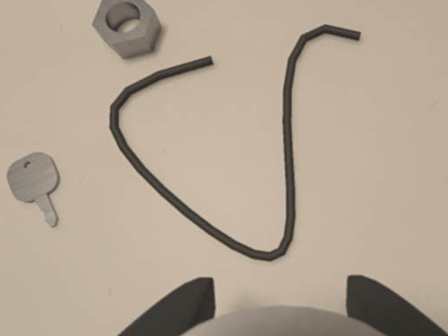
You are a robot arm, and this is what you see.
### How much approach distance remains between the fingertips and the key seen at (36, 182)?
0.084 m ahead.

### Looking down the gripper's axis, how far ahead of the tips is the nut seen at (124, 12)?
0.137 m in the pointing direction.

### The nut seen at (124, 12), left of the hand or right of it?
I'm going with left.

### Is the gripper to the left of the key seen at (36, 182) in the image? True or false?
false

